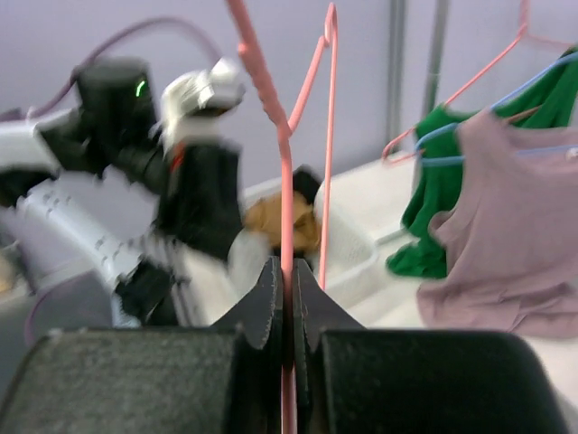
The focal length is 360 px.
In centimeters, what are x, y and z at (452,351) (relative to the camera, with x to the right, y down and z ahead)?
(1.5, 1.2, 3.2)

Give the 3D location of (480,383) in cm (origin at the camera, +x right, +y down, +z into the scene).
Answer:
(1.6, 1.4, 3.1)

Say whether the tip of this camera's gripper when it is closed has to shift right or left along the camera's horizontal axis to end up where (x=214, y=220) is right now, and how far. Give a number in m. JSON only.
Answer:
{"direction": "left", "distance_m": 0.070}

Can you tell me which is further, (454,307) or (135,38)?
(135,38)

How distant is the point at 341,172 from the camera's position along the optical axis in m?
1.066

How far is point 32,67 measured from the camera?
2.023 feet

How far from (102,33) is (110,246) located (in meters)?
0.393

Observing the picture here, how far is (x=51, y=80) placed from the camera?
638 millimetres

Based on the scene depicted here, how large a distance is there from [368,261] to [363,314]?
111 mm

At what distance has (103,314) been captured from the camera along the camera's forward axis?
72.8 centimetres

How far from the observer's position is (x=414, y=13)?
2.732 feet

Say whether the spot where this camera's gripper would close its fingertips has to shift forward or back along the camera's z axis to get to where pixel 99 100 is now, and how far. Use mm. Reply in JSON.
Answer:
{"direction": "forward", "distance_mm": 163}

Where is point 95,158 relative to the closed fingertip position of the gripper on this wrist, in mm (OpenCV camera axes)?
(-202, -84, 213)

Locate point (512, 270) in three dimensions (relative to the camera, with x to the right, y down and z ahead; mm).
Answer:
(335, 76, 534)

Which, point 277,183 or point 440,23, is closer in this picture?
point 440,23

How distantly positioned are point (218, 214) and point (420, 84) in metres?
0.782

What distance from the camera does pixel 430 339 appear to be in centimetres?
3.3

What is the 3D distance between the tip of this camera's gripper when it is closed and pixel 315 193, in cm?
63.6

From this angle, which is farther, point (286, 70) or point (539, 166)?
point (286, 70)

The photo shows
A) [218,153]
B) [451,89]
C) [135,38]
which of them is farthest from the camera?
[451,89]

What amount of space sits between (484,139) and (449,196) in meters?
0.128

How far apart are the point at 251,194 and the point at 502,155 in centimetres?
65.3

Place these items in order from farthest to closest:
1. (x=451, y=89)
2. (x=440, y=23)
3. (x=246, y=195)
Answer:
(x=246, y=195) > (x=451, y=89) > (x=440, y=23)

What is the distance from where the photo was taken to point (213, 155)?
315 millimetres

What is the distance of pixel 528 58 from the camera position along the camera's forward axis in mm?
639

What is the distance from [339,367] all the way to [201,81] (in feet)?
0.966

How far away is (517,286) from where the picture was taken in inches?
22.00
